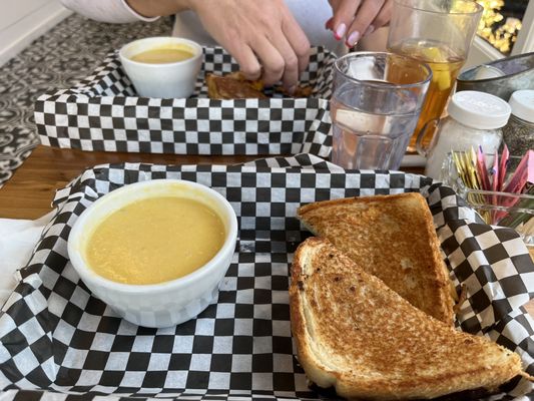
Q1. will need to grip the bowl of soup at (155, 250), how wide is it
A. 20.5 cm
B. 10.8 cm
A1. B. 10.8 cm

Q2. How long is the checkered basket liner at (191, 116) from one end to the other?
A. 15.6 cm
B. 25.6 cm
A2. B. 25.6 cm

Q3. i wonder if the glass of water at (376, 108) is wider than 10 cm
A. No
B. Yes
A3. A. No

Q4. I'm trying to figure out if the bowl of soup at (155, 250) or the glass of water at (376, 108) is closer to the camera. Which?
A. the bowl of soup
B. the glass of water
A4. A. the bowl of soup

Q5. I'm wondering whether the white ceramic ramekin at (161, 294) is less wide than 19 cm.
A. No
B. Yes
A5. B. Yes

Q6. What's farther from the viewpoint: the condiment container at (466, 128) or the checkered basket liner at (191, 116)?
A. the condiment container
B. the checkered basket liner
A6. B. the checkered basket liner

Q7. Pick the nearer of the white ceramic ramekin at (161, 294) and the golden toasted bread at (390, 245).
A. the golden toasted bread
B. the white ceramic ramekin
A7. B. the white ceramic ramekin

